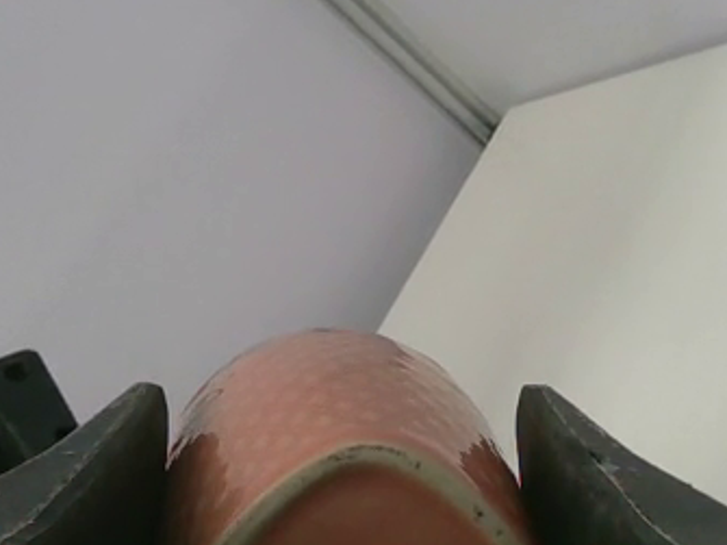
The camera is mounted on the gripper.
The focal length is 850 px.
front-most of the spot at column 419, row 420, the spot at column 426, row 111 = spot at column 419, row 420
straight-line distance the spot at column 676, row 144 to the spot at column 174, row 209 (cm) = 45
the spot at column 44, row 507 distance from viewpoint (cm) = 9
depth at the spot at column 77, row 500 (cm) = 10
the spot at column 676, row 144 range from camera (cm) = 63
